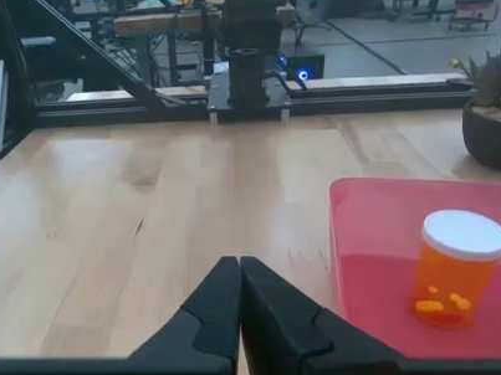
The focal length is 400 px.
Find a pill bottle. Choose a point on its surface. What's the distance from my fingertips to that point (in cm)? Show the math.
Where the fingertips would meet: at (241, 278), depth: about 10.9 cm
Pill bottle: at (466, 241), depth: about 23.6 cm
Forward = object depth - fingertip depth = 23.6 - 10.9 = 12.7 cm
Right of the fingertips: about 14.7 cm
Down from the fingertips: about 0.0 cm
Distance = sqrt(forward^2 + right^2 + down^2) = sqrt(12.7^2 + 14.7^2 + 0.0^2) = 19.4 cm
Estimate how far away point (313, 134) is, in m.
0.539
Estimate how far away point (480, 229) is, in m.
0.242
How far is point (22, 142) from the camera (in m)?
0.579
